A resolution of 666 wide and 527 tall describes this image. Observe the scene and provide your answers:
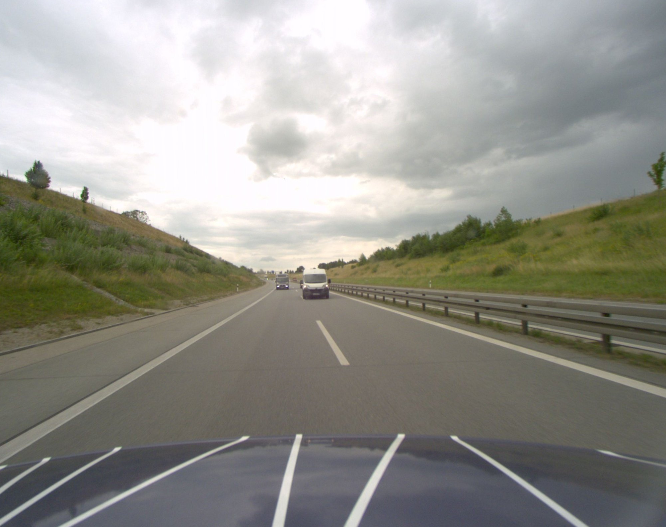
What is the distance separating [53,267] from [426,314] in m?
19.2

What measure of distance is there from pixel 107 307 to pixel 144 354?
871 cm

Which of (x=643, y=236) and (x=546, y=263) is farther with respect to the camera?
(x=546, y=263)

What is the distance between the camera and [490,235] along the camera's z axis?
2322 inches

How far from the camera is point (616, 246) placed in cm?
2971

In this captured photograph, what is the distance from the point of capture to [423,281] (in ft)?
170

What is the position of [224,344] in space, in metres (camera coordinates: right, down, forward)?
(-2.92, 2.16, 7.60)

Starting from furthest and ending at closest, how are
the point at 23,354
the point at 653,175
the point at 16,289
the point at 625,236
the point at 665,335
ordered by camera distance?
the point at 653,175 > the point at 625,236 > the point at 16,289 > the point at 23,354 > the point at 665,335

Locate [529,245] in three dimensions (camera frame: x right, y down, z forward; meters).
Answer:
(25.87, -2.15, 44.32)

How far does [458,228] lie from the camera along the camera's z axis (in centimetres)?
7098

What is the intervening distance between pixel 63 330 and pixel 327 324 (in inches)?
351

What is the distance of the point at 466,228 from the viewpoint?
66.5 meters

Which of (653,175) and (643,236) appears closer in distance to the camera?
(643,236)

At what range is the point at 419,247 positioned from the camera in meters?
79.6

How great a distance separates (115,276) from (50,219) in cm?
942

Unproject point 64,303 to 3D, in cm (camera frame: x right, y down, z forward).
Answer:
(-1119, 167, 1123)

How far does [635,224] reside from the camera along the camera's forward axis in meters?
29.0

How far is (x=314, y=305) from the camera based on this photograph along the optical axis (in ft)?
60.8

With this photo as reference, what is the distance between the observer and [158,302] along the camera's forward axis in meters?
17.5

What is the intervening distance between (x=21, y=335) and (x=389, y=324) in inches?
454

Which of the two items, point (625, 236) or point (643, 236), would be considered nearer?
point (643, 236)

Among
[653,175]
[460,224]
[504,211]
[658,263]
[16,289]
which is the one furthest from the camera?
[460,224]

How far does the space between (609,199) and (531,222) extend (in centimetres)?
985
